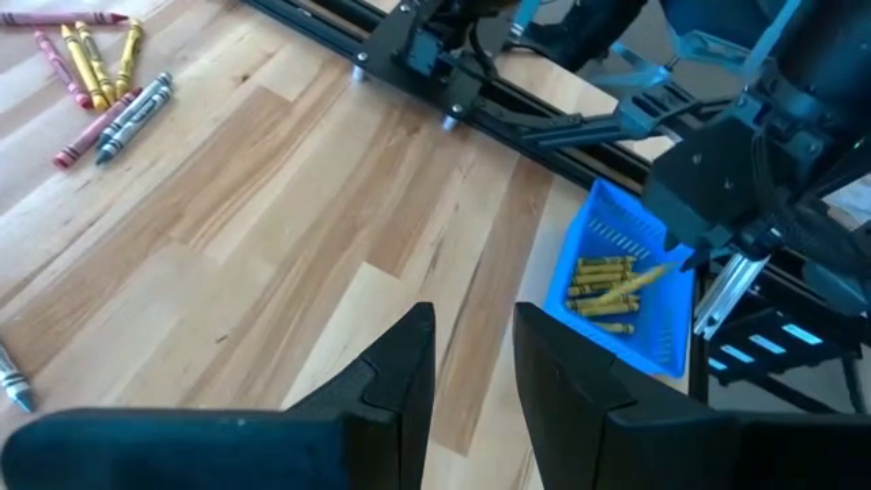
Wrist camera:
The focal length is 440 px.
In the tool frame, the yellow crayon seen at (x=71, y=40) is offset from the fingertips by 0.313 meters to the left, 0.094 meters up and 0.298 meters forward.
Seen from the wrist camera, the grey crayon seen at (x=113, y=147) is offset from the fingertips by 0.257 meters to the left.
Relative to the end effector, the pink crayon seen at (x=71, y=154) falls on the left.
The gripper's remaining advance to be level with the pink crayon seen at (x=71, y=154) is 0.225 meters.
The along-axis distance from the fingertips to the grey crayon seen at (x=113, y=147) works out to 0.239 meters.
